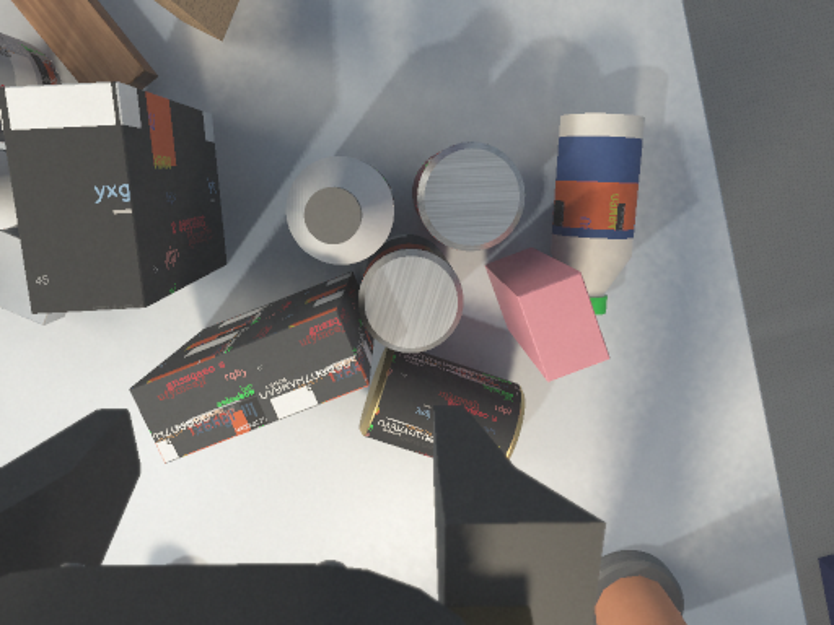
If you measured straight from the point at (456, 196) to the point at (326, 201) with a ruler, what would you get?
about 92 mm
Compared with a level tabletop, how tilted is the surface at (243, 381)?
about 0°
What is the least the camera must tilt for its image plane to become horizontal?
about 11°
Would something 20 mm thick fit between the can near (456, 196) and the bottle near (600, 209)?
yep
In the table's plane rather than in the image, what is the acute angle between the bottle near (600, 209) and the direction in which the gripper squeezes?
about 87°
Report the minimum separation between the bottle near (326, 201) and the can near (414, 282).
about 5 mm
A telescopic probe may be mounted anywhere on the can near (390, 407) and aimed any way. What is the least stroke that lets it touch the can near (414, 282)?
about 14 mm
